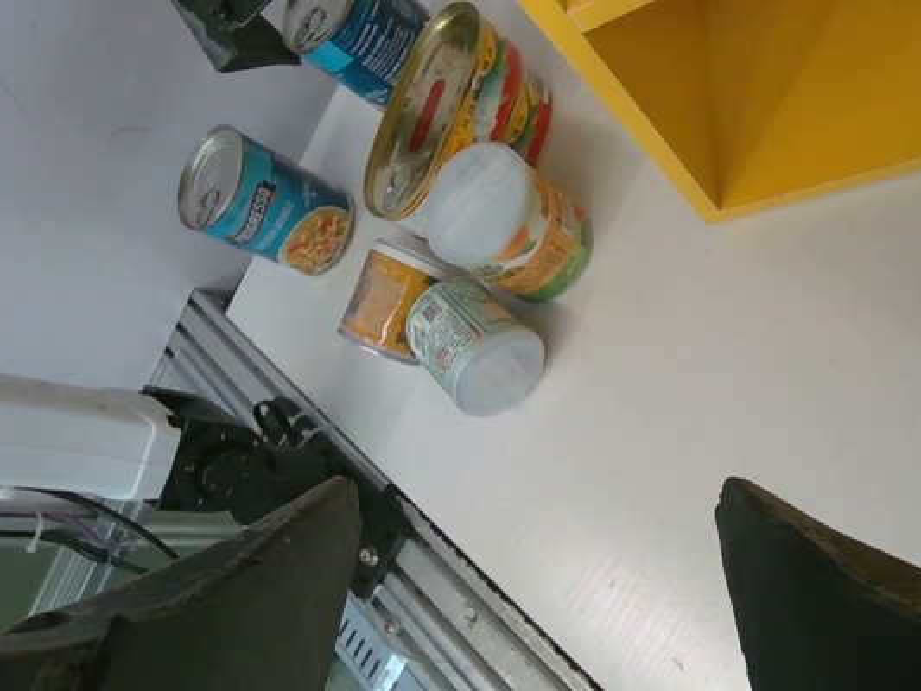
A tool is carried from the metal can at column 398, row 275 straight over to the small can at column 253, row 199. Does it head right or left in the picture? left
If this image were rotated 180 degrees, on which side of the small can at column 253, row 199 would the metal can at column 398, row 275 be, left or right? left
